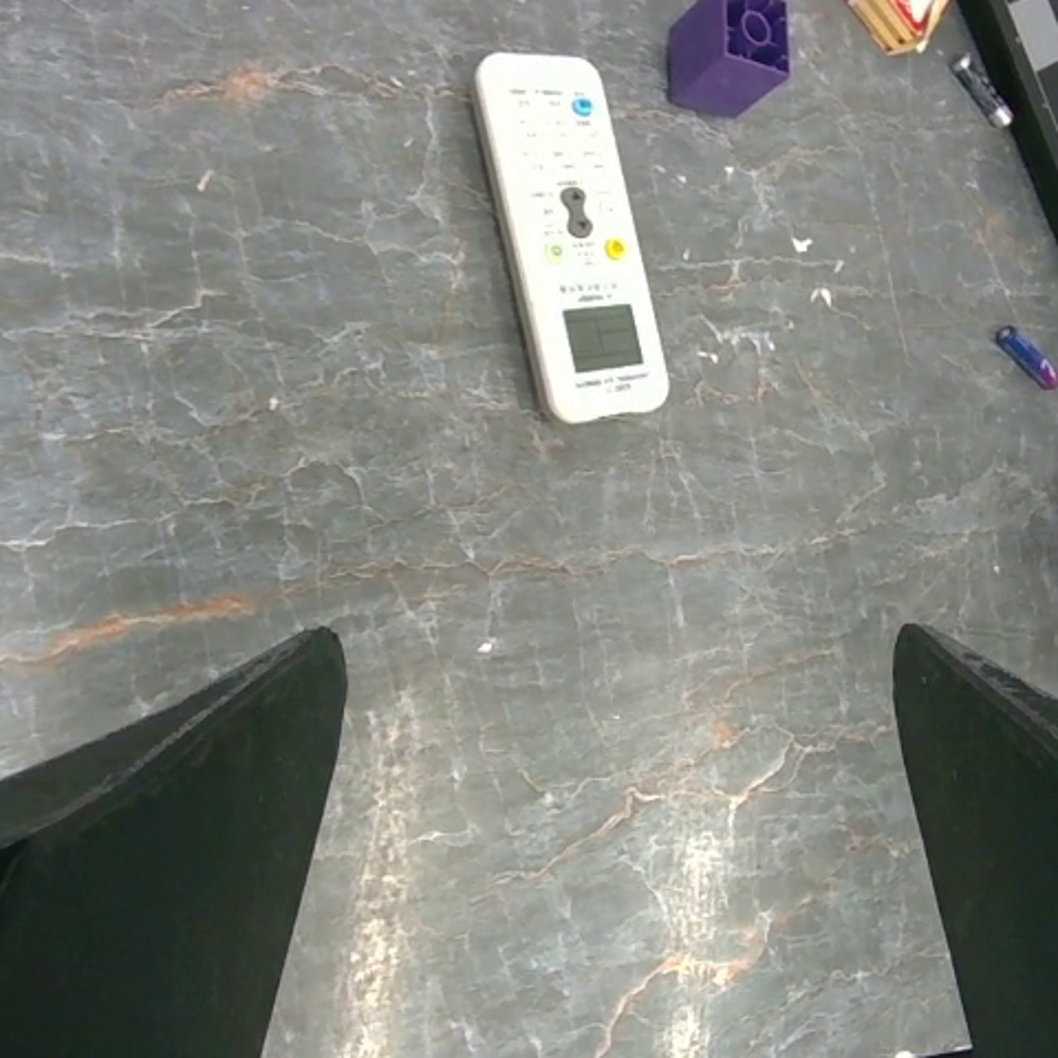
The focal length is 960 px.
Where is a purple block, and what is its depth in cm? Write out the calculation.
Pixel: (726, 60)
Endpoints: (668, 58), (787, 58)
Span in the image = 787 - 668 = 119 px
Real span ≈ 4.8 cm
Depth = focal length × real span / span in the image = 960 × 4.8 / 119 = 38.7 cm
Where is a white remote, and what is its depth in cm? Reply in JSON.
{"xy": [563, 210], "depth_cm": 33.4}
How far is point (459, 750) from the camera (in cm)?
32.3
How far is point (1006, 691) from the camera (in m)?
0.112
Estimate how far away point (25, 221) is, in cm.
27.1
